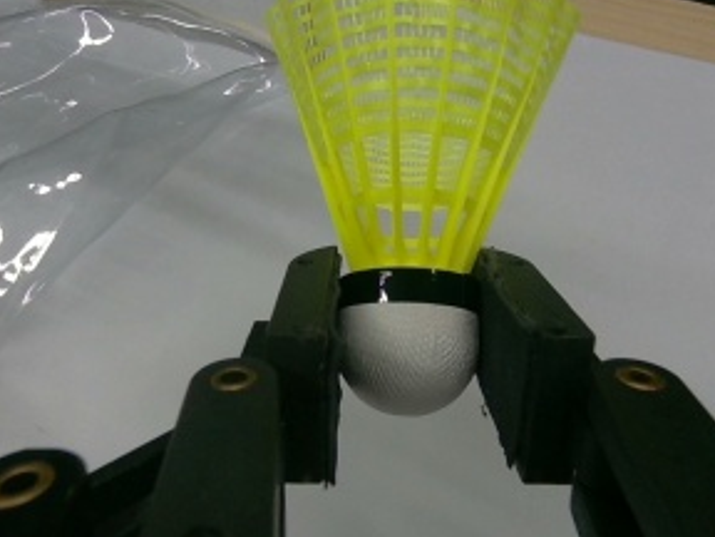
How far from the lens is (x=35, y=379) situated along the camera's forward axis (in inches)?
7.83

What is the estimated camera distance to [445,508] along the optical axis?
0.545ft

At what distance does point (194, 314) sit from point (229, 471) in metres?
0.164

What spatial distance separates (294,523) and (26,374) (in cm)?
11.6

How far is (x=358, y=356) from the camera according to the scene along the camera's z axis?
0.082 metres

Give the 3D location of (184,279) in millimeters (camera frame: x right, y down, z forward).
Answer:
(-70, 4, 219)

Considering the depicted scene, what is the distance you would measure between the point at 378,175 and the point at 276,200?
0.165 m

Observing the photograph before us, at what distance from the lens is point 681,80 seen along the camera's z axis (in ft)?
0.866

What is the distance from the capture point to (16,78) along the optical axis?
29.7 centimetres

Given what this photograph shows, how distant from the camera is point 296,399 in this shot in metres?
0.072

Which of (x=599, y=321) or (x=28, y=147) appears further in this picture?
(x=28, y=147)

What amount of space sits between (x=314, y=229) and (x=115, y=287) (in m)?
0.084

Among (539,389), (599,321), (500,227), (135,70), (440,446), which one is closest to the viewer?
(539,389)

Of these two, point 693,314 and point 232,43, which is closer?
point 693,314

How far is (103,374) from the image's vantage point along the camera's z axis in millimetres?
198

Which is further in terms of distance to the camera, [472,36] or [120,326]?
[120,326]

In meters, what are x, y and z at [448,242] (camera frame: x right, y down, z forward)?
(0.013, -0.004, 0.079)

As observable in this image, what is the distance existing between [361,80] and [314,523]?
0.453ft

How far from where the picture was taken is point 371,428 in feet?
0.593

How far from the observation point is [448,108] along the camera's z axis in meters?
0.075

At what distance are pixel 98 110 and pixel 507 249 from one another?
21.9 centimetres

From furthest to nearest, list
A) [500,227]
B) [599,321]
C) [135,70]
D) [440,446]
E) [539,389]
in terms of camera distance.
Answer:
[135,70]
[500,227]
[599,321]
[440,446]
[539,389]

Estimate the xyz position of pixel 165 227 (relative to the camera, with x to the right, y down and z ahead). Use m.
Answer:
(-0.084, -0.018, 0.235)
